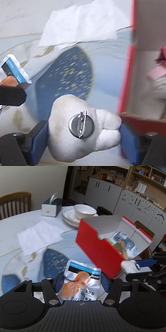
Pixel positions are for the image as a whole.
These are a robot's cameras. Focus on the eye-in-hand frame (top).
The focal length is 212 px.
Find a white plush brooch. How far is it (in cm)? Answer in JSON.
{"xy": [81, 131], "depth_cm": 13.1}
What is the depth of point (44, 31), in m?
0.485
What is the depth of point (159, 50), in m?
0.370
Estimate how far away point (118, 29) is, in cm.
43.8
